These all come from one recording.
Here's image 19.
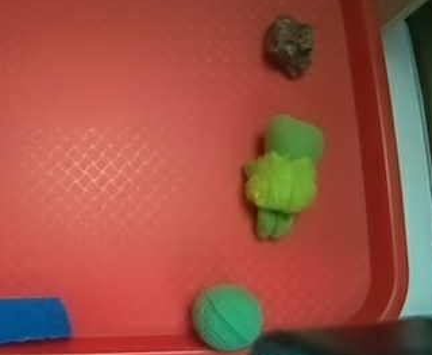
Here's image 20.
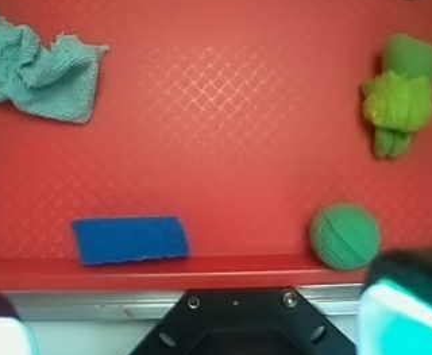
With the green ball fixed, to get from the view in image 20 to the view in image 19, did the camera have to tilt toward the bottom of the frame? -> no
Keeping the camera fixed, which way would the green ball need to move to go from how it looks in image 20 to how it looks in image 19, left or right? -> left
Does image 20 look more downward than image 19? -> yes
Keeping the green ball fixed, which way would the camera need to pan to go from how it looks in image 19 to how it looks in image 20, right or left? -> left
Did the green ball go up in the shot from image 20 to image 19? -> no
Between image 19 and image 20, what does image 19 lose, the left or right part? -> left
